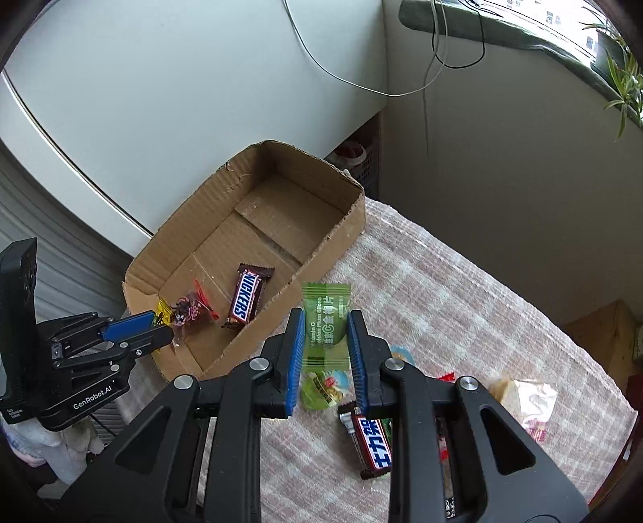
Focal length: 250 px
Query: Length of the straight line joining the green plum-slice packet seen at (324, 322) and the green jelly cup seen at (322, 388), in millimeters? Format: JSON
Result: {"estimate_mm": 111}
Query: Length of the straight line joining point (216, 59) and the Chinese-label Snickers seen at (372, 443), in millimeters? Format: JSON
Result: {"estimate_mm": 441}
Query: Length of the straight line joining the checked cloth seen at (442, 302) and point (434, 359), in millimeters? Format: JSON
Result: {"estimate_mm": 58}
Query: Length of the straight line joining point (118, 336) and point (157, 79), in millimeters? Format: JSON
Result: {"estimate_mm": 267}
